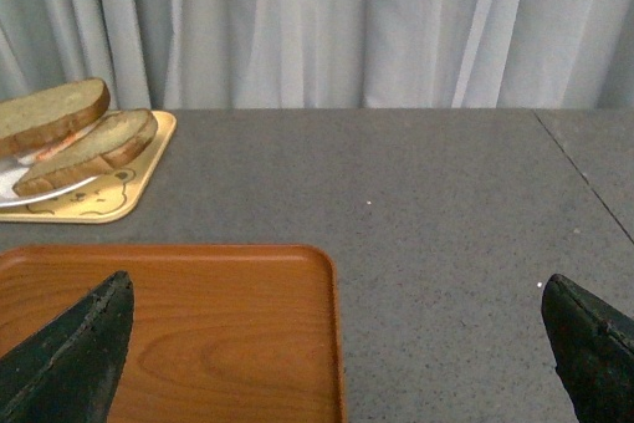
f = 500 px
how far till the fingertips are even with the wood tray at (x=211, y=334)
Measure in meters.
0.189 meters
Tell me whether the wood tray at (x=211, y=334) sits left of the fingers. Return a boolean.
True
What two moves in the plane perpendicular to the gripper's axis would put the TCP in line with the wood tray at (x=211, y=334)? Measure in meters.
Left by 0.073 meters, down by 0.222 meters
